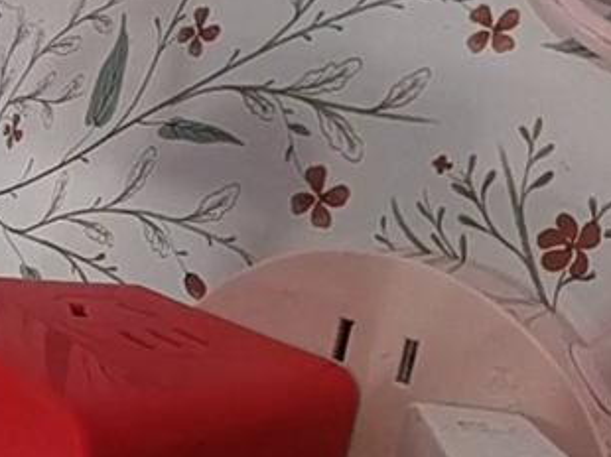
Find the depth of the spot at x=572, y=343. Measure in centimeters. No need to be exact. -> The camera is 12 centimeters from the spot at x=572, y=343.
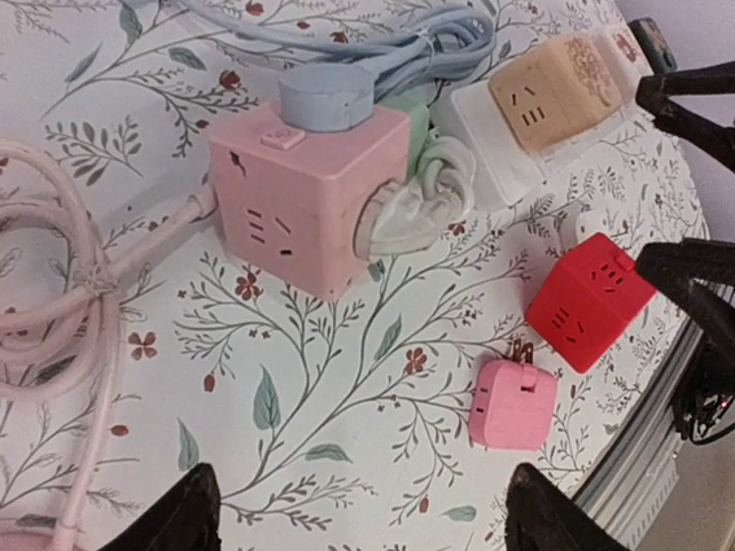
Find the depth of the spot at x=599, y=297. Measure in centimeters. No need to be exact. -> The camera is 23 centimeters from the spot at x=599, y=297.
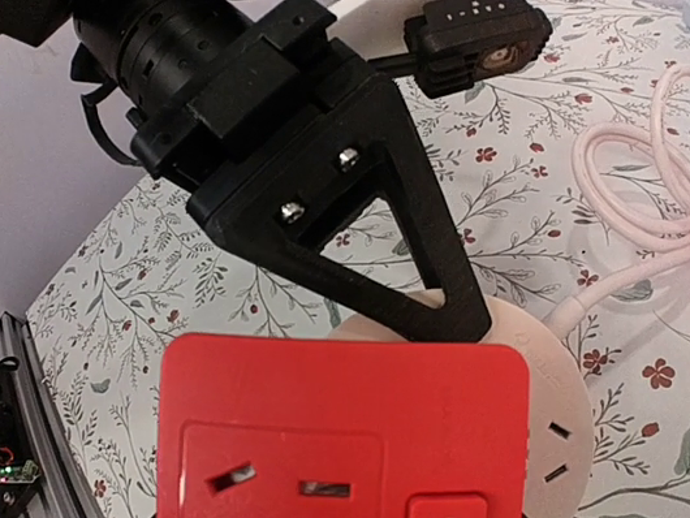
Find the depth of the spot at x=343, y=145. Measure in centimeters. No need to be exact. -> The camera is 11 centimeters from the spot at x=343, y=145.
